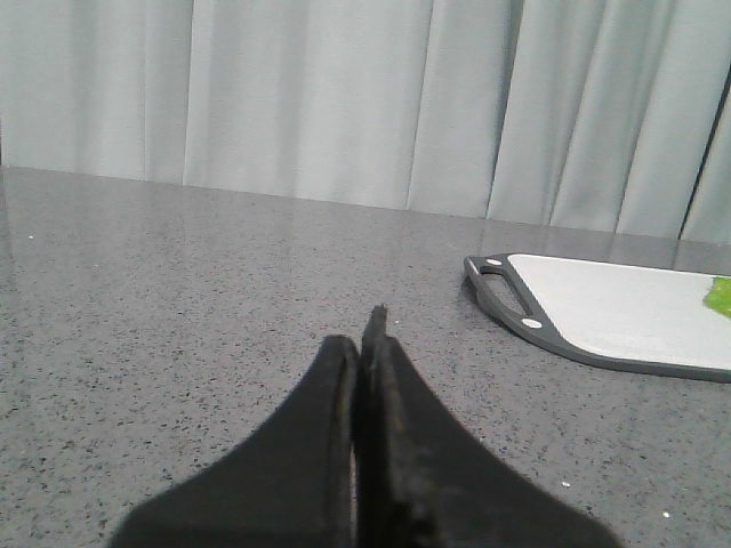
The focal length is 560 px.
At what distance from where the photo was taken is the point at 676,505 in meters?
0.263

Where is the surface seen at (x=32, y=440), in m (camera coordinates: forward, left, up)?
(0.259, 0.153, -0.088)

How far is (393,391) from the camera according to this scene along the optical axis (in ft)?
0.317

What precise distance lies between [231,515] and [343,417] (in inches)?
1.39

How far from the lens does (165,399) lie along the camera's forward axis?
0.984 feet

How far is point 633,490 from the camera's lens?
270 mm

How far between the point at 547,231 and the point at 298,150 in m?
0.363

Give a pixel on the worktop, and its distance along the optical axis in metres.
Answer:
(171, 296), 0.429 metres

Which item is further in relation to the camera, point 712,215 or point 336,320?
point 712,215

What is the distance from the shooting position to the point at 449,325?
0.431 metres

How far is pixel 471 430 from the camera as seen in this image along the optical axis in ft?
1.039

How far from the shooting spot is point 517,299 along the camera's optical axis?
1.647 feet

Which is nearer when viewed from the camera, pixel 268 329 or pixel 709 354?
pixel 268 329

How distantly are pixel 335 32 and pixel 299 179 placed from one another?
201 mm

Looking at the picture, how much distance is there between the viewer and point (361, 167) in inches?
30.91

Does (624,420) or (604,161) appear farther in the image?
(604,161)

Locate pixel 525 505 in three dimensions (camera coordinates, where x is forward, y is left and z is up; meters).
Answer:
(0.062, -0.018, -0.028)
